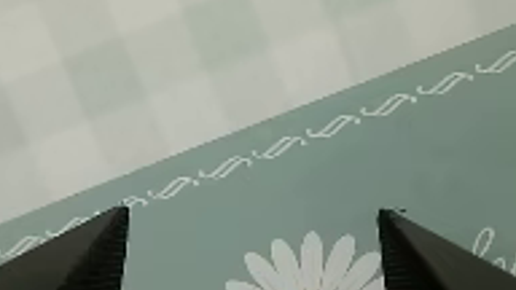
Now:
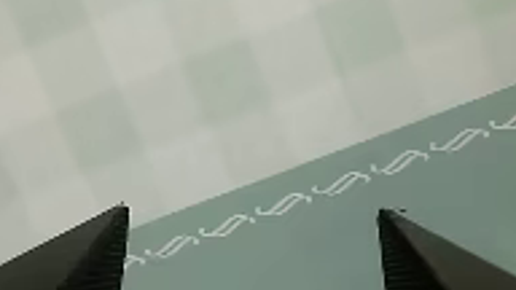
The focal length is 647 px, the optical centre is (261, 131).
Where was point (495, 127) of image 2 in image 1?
[480, 71]
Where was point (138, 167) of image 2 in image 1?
[139, 112]
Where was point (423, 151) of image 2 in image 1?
[411, 95]
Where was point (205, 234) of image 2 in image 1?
[204, 176]
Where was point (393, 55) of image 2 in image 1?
[383, 2]
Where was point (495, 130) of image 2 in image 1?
[480, 73]
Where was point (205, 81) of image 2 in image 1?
[203, 29]
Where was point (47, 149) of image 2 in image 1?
[52, 94]
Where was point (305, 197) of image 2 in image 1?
[299, 139]
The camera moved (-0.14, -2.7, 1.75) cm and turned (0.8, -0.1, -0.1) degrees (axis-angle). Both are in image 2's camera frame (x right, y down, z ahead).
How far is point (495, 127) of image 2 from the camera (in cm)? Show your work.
Match in image 1: (480, 71)
Lens distortion: small
With the camera's turn undone = (480, 71) rotated by (-0.8, 0.1, 0.1) degrees = (481, 80)
Disparity in y = 80 - 127 = -47 px
Pixels from centre = 80 - 131 = -51 px
Depth = (focal length × move down - pixels from centre × move ahead) / disparity = (647 × (-2.7) - (-51) × 1.75) / (-47) = (-1746.9 - (-89.25)) / (-47) = -1657.65 / (-47) = 35.3 cm
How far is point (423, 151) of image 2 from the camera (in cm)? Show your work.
Match in image 1: (411, 95)
Lens distortion: small
With the camera's turn undone = (411, 95) rotated by (-0.8, 0.1, 0.1) degrees = (412, 104)
Disparity in y = 104 - 151 = -47 px
Pixels from centre = 104 - 131 = -27 px
Depth = (focal length × move down - pixels from centre × move ahead) / disparity = (647 × (-2.7) - (-27) × 1.75) / (-47) = (-1746.9 - (-47.25)) / (-47) = -1699.65 / (-47) = 36.2 cm
